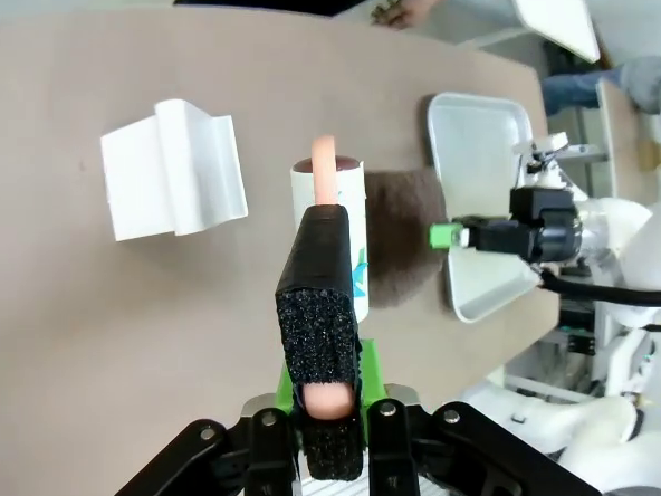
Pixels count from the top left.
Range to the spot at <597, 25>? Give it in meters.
2.542 meters
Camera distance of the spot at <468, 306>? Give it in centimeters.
64.7 centimeters
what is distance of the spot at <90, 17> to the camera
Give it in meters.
0.318 meters
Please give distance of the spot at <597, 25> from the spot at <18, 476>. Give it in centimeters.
408.5 centimeters
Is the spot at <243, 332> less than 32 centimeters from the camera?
Nope
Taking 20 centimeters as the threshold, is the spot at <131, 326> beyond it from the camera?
Yep
